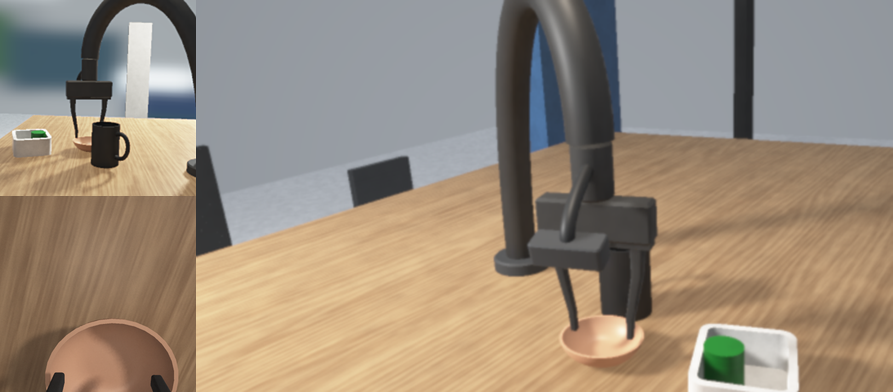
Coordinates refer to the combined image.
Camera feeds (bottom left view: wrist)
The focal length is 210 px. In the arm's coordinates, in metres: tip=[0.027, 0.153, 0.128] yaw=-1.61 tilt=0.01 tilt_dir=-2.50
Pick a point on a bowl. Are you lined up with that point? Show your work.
Bowl: at (112, 358)
Spot straight below the gripper: (105, 355)
Offset right in the image ≈ 0.005 m
Offset up in the image ≈ -0.002 m
Image right, in the arm's axes = (cos(yaw), sin(yaw)) = (cos(-1.61), sin(-1.61)) = (-0.039, -0.999)
Image up, in the arm's axes = (-sin(yaw), cos(yaw)) = (0.999, -0.039)
Move = offset right × image right + offset up × image up = 0.005 × (-0.039, -0.999) + (-0.002) × (0.999, -0.039) = (-0.002, -0.005) m
Target = tip + move = (0.027, 0.153) + (-0.002, -0.005) = (0.025, 0.148) m
Distance to move = √((-0.002)² + (-0.005)²) = 0.005 m
Lined up (within 0.02 m)? 0.005 < 0.02, so yes
